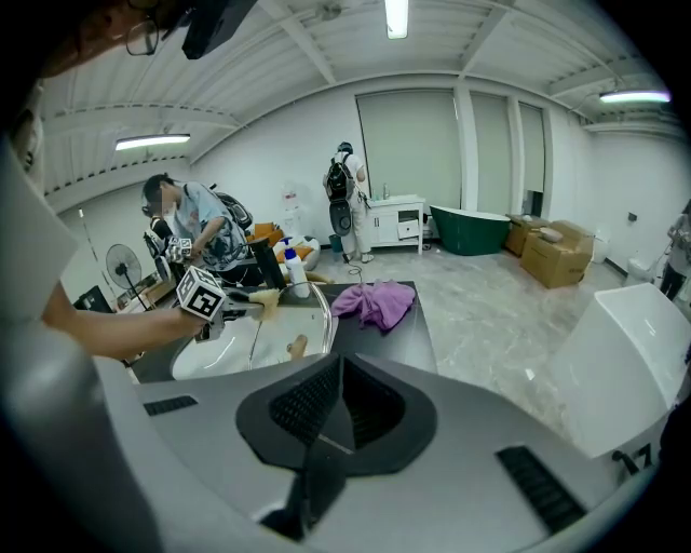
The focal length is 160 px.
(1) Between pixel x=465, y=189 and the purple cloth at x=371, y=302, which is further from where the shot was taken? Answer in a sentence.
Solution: It would be pixel x=465, y=189.
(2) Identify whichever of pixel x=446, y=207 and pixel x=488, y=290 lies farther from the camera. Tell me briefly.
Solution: Pixel x=446, y=207.
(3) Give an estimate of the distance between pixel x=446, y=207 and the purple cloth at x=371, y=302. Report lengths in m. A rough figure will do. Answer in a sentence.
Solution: That's roughly 2.9 m.
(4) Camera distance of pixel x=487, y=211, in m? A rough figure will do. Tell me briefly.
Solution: Approximately 2.2 m.
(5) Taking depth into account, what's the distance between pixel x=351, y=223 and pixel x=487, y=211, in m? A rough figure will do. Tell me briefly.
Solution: ~2.4 m
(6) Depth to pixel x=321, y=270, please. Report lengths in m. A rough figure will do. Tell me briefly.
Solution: 2.4 m or so.
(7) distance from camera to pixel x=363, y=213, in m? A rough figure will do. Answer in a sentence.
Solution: It's about 2.0 m away.
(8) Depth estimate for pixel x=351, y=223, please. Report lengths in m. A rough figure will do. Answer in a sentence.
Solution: I'd estimate 2.0 m.
